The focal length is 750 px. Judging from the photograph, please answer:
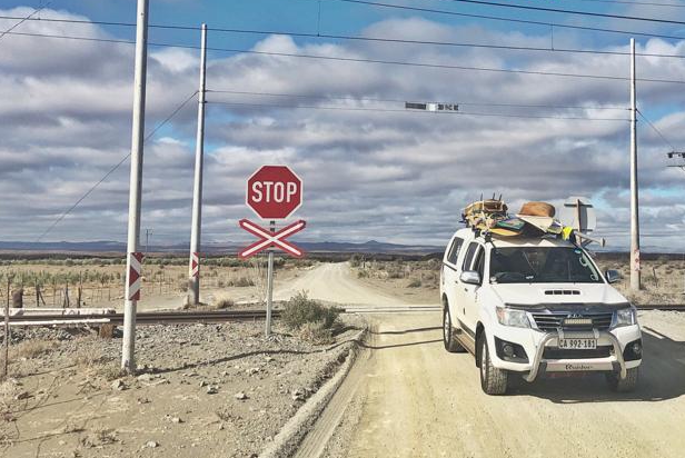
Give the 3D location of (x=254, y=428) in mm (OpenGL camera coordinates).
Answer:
(-1002, -2309, -9051)

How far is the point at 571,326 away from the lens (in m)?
9.55

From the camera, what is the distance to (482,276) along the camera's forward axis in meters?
11.4

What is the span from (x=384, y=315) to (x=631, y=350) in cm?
1288

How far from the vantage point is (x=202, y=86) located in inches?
1011

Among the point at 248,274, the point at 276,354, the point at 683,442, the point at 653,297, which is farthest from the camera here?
the point at 248,274

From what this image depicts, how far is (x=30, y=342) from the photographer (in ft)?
54.6

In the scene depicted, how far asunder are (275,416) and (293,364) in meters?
3.82

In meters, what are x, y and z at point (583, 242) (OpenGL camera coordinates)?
(3.96, -0.24, -12.00)

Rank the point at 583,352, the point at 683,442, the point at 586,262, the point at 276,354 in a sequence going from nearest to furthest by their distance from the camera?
the point at 683,442
the point at 583,352
the point at 586,262
the point at 276,354

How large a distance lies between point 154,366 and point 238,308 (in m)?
13.5

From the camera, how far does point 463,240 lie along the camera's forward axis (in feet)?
45.1

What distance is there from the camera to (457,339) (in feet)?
44.0

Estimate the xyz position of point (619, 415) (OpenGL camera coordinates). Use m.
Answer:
(3.38, -2.27, -8.98)

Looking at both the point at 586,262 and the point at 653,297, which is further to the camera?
the point at 653,297

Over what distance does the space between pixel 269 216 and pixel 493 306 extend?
6859 mm

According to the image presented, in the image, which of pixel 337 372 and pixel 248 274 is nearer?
pixel 337 372

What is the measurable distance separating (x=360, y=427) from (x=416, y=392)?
6.27 ft

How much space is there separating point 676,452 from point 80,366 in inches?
394

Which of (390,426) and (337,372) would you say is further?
(337,372)

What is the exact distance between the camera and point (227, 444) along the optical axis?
331 inches

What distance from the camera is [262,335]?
16897 mm

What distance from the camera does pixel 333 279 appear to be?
1923 inches
